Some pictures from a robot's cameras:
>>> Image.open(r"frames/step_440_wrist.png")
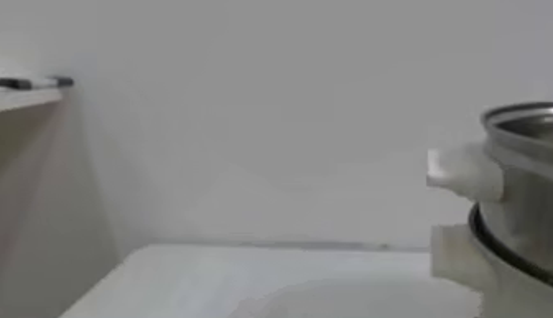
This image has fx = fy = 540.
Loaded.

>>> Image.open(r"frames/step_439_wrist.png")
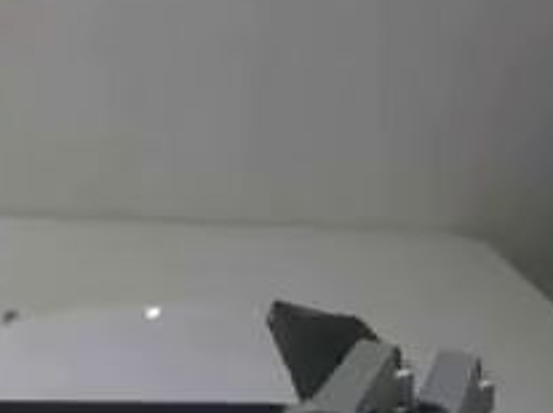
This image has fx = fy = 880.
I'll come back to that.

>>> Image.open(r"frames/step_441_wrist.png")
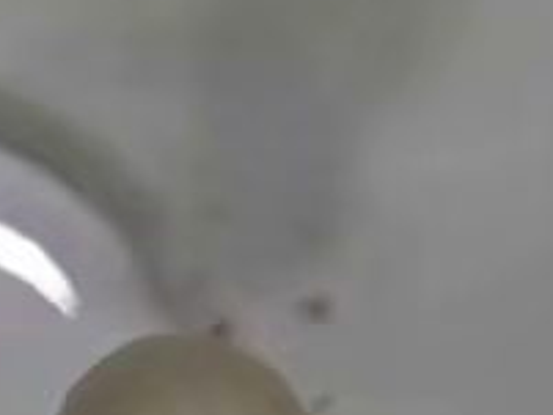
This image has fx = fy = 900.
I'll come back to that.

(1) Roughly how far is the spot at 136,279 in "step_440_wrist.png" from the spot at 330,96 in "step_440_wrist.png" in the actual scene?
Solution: ~32.3 cm
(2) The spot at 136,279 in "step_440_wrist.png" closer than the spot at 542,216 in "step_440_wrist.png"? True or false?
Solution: false
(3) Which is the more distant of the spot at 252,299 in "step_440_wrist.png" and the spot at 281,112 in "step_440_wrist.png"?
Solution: the spot at 281,112 in "step_440_wrist.png"
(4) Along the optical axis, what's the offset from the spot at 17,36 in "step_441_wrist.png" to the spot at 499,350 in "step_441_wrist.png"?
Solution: ~7.5 cm
